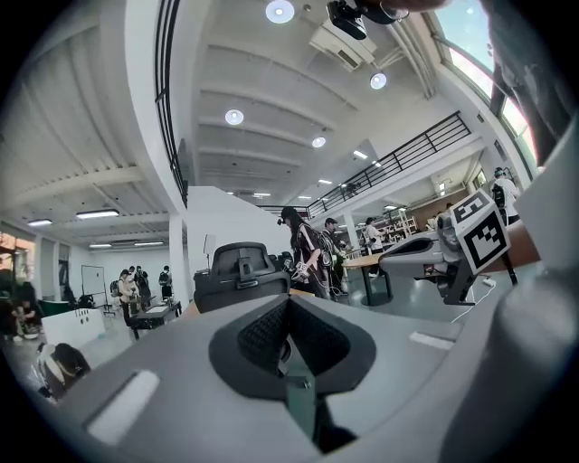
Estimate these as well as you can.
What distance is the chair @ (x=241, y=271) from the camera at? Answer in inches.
Approximately 22.9 in
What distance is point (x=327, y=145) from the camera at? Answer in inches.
Approximately 232.7 in
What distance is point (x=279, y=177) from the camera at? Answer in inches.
Approximately 301.4 in
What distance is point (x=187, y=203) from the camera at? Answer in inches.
Approximately 133.6 in
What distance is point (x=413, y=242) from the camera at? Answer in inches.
Approximately 7.0 in
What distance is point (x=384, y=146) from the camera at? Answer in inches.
Approximately 155.7 in
